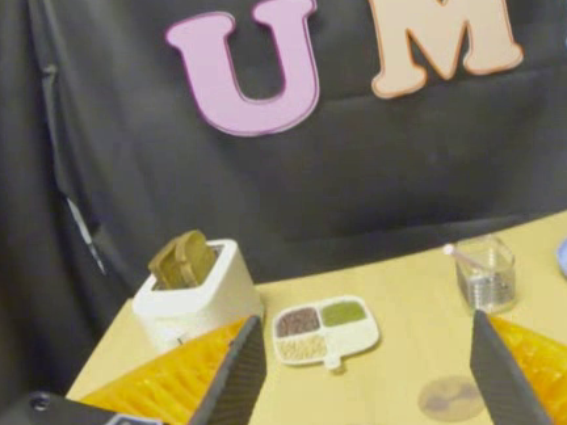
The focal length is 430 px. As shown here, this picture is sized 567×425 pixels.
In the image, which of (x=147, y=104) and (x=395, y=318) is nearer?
(x=395, y=318)

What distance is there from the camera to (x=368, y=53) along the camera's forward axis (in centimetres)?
74.2

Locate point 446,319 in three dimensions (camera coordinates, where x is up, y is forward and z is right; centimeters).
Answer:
(-18.5, 57.6, 22.7)

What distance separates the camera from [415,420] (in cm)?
40.7

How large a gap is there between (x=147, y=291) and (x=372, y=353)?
0.997 feet

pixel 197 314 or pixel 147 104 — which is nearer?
pixel 197 314

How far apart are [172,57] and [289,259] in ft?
1.752

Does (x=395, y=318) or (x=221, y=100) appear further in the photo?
(x=221, y=100)

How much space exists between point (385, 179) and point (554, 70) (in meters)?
0.458

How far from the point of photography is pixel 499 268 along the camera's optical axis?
0.532 metres

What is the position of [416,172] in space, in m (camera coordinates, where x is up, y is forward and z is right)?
(0.090, 0.831, 0.266)

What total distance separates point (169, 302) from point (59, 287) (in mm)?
425

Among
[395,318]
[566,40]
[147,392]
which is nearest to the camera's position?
[147,392]

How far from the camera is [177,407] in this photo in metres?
0.096

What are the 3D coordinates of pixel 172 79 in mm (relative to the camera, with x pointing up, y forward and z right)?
(288, 791, -228)

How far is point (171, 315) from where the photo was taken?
0.496 metres

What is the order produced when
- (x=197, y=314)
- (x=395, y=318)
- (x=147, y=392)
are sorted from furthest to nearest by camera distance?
(x=395, y=318)
(x=197, y=314)
(x=147, y=392)

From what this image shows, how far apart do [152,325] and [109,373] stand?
0.574ft

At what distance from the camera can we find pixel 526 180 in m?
0.813

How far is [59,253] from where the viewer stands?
2.605ft

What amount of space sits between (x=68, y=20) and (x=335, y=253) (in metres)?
0.809

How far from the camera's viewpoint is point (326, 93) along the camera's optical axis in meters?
0.781

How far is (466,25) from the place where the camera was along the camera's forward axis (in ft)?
2.298
